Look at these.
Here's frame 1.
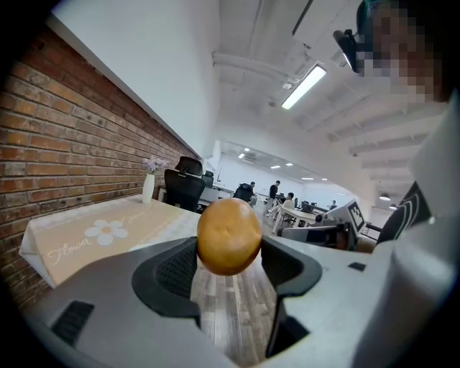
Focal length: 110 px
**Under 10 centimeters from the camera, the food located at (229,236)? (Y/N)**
Y

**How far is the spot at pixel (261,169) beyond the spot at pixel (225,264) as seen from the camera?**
Behind the spot at pixel (225,264), at a greater camera distance, sits the spot at pixel (261,169), by 526.6 centimeters.

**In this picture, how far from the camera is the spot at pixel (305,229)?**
From the viewpoint of this photo, the spot at pixel (305,229) is 14.1 centimeters away.

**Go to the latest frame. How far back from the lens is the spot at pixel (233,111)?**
The spot at pixel (233,111) is at a depth of 299.3 centimeters.

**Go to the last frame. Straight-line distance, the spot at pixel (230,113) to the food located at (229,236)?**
The Euclidean distance from the spot at pixel (230,113) to the food located at (229,236) measures 366.1 centimeters.

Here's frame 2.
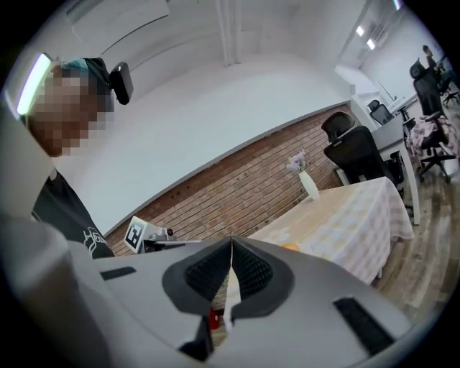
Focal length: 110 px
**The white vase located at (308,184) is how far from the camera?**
The depth at the white vase located at (308,184) is 65.3 centimeters.

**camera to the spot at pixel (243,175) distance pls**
The picture puts the spot at pixel (243,175) at a depth of 102.0 centimeters.

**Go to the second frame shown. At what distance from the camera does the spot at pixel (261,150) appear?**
The spot at pixel (261,150) is at a depth of 105.9 centimeters.

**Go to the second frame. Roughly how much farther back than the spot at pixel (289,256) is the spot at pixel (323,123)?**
Relative to the camera, the spot at pixel (323,123) is deeper than the spot at pixel (289,256) by 69.1 centimeters.

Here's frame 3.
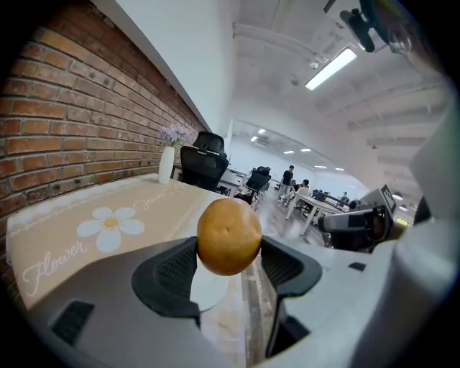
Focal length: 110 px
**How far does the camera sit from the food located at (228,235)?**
The camera is separated from the food located at (228,235) by 7.9 centimeters.

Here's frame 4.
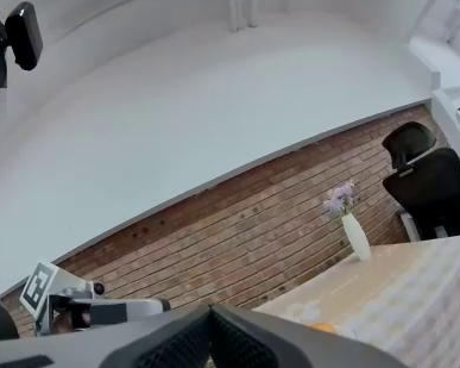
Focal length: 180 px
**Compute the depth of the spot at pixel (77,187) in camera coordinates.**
In camera coordinates, the spot at pixel (77,187) has a depth of 96.3 centimeters.

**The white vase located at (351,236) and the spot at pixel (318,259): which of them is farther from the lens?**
Measured from the camera, the farther of the white vase located at (351,236) and the spot at pixel (318,259) is the spot at pixel (318,259).

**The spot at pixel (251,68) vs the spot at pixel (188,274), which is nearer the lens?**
Between the spot at pixel (251,68) and the spot at pixel (188,274), the one that comes first in depth is the spot at pixel (188,274).

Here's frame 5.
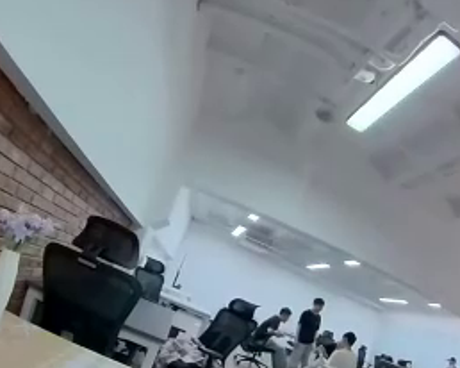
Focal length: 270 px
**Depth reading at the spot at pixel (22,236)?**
The spot at pixel (22,236) lies at roughly 62.3 centimeters from the camera.

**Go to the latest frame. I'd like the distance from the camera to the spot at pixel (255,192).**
The camera sees the spot at pixel (255,192) at a depth of 340.3 centimeters.

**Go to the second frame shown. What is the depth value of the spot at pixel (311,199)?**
The spot at pixel (311,199) is at a depth of 69.4 centimeters.

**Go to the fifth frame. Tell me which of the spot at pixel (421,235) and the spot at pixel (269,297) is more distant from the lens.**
Between the spot at pixel (421,235) and the spot at pixel (269,297), the more distant from the lens is the spot at pixel (269,297).

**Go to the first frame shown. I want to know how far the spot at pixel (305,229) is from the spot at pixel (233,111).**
The Euclidean distance from the spot at pixel (305,229) to the spot at pixel (233,111) measures 367.8 centimeters.

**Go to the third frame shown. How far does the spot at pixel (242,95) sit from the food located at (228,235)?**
The distance from the food located at (228,235) to the spot at pixel (242,95) is 351.5 centimeters.

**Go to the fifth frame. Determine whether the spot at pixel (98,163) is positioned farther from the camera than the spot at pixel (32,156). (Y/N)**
Y

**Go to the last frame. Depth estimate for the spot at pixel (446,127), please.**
The spot at pixel (446,127) is at a depth of 252.6 centimeters.

